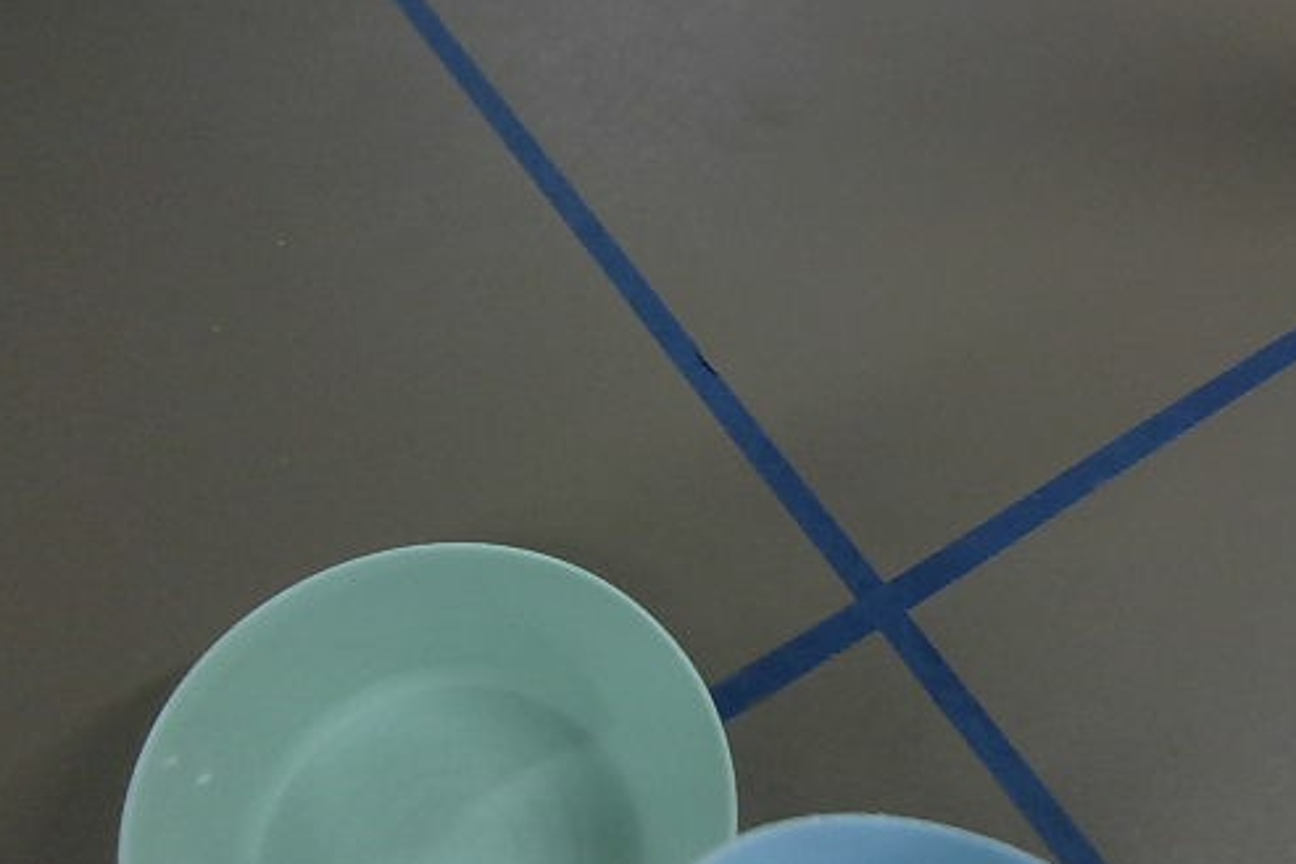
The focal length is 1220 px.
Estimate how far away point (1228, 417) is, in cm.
40.0
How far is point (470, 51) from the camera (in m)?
0.44
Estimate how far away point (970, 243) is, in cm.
42.6
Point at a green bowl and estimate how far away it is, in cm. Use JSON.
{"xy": [428, 786], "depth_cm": 28.8}
